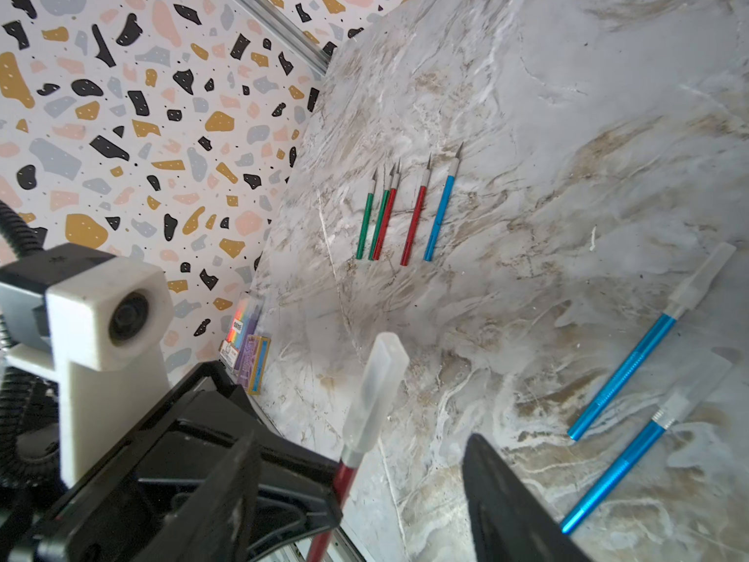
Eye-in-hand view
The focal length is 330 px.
- Assuming the translucent whitish cap at [690, 290] and the translucent white cap at [389, 360] were identical in real size, which would cover more pixels, the translucent white cap at [389, 360] or the translucent whitish cap at [690, 290]?
- the translucent white cap
- Gust hitting the translucent whitish cap at [690, 290] on its outward-facing side: would it move right or left in the photo?
- left
- Would a rightward swipe starting at the translucent whitish cap at [690, 290], as seen by the camera, head toward the translucent white cap at [389, 360]?
- no
